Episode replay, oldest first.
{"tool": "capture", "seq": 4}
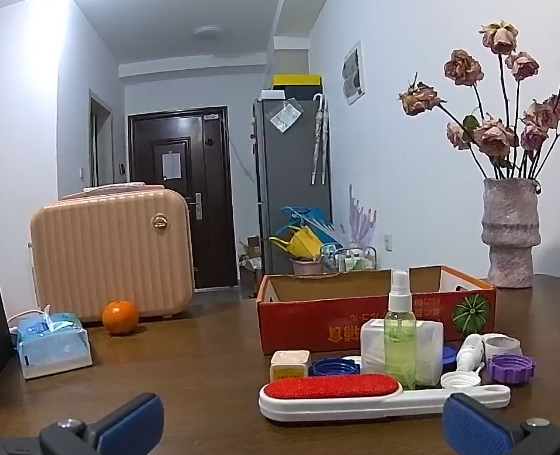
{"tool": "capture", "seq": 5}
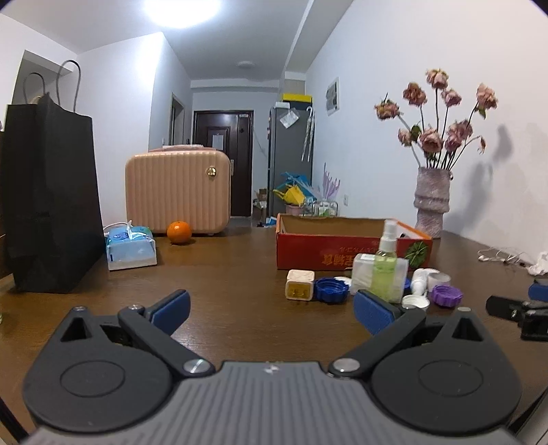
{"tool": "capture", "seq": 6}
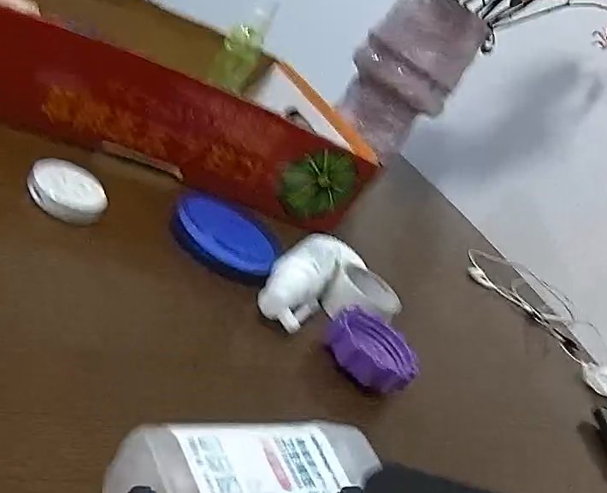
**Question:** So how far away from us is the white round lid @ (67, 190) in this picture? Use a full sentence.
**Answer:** Seen from the camera, the white round lid @ (67, 190) lies at a depth of 0.308 m.

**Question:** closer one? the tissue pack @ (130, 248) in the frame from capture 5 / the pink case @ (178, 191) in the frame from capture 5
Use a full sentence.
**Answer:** Comparing the tissue pack @ (130, 248) in the frame from capture 5 with the pink case @ (178, 191) in the frame from capture 5, the nearer to the camera is the tissue pack.

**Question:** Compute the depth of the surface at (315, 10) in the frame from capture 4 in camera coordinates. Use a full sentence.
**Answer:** The scene depth at the surface at (315, 10) in the frame from capture 4 is 3.395 m.

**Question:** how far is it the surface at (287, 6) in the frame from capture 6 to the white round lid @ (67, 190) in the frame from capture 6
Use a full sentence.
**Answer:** The segment joining the surface at (287, 6) in the frame from capture 6 and the white round lid @ (67, 190) in the frame from capture 6 has a length of 1.263 m.

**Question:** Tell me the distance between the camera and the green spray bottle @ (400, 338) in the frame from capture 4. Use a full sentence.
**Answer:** The green spray bottle @ (400, 338) in the frame from capture 4 has a depth from the camera of 0.398 m.

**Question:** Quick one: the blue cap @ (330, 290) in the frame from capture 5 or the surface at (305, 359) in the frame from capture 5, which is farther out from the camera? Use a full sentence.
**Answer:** Between the blue cap @ (330, 290) in the frame from capture 5 and the surface at (305, 359) in the frame from capture 5, the one that lies farther from the camera is the blue cap @ (330, 290) in the frame from capture 5.

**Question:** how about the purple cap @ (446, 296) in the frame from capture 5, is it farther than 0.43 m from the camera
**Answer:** No.

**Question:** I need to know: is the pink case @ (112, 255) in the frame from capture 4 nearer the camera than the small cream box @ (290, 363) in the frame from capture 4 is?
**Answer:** No.

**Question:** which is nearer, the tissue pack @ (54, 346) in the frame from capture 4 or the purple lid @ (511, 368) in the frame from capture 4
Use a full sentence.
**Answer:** Of the two, the tissue pack @ (54, 346) in the frame from capture 4 and the purple lid @ (511, 368) in the frame from capture 4, the one nearest the camera is the purple lid.

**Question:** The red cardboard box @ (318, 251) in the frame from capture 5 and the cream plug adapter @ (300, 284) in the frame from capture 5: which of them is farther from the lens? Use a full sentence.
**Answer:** As for the red cardboard box @ (318, 251) in the frame from capture 5 and the cream plug adapter @ (300, 284) in the frame from capture 5, the farther away is the red cardboard box.

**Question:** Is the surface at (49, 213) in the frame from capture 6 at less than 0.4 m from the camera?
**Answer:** Yes.

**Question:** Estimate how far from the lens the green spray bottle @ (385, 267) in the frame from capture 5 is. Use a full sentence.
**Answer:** In camera coordinates, the green spray bottle @ (385, 267) in the frame from capture 5 has a depth of 0.315 m.

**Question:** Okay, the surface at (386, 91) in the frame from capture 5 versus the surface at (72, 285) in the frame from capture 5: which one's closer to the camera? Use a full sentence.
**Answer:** Of the surface at (386, 91) in the frame from capture 5 and the surface at (72, 285) in the frame from capture 5, the camera is closer to the surface at (72, 285) in the frame from capture 5.

